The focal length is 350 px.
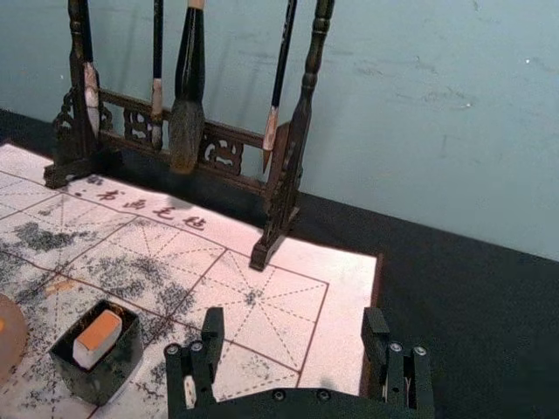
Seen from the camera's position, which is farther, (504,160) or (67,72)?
(67,72)

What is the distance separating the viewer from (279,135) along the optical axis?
30.1 centimetres

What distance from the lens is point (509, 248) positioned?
41.9cm

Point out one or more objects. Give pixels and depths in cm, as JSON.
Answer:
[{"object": "holder", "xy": [104, 370], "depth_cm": 17.6}, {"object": "small orange-ended block", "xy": [99, 339], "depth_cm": 16.6}]

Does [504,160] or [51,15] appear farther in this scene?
[51,15]

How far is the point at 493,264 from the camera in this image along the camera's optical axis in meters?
0.38

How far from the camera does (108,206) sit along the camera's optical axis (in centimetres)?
36.2

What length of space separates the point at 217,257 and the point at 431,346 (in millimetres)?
192

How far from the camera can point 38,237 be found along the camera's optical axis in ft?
0.99

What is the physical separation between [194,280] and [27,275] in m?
0.13

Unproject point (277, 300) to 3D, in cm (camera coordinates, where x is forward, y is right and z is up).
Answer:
(28.1, 0.0, -7.5)

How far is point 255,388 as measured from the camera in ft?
0.69

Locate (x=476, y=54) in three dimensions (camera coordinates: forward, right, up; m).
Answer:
(0.348, 0.203, 0.159)

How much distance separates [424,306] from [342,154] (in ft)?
0.67

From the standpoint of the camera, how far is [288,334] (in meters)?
0.25

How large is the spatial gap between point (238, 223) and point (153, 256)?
97mm

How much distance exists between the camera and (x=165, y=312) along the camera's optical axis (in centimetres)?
25.2

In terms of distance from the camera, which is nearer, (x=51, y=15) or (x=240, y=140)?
(x=240, y=140)
